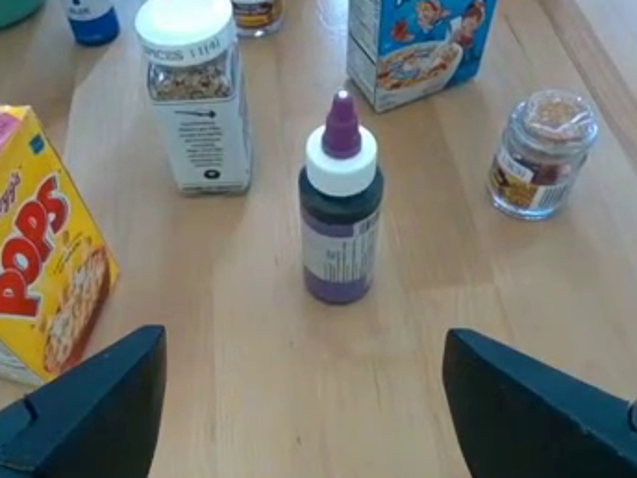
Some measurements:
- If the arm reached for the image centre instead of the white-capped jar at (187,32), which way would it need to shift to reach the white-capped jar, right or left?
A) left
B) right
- A) left
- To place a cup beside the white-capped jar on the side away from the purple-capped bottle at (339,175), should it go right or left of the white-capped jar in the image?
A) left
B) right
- A) left
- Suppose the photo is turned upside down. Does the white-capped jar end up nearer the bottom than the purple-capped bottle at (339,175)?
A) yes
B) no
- A) yes
